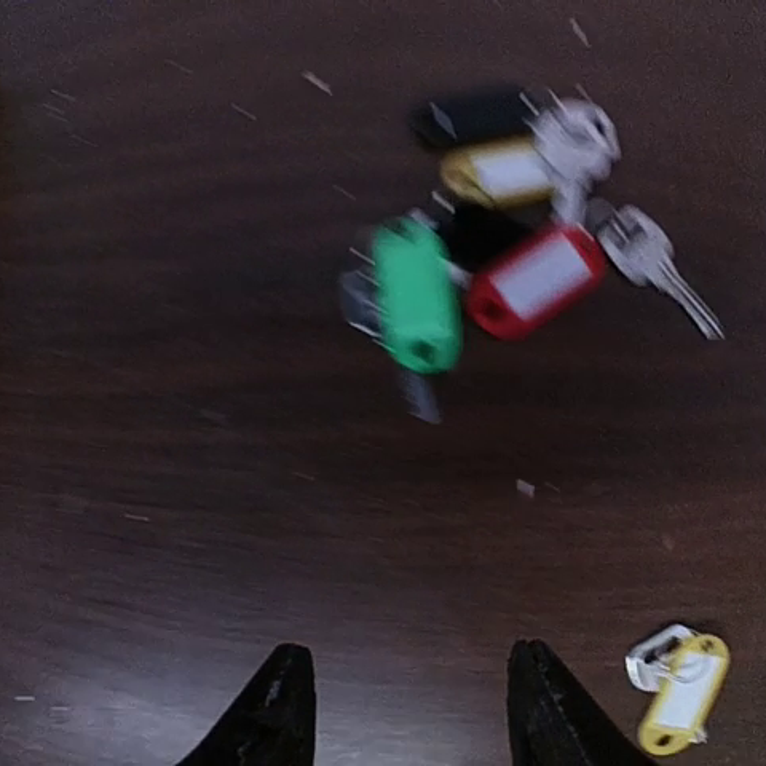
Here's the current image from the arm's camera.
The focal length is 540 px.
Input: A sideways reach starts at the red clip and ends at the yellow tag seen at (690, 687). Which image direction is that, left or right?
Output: Right.
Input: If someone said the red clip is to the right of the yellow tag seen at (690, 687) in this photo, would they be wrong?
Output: Yes.
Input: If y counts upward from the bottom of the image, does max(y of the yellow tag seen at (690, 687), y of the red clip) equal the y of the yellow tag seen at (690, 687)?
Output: No.
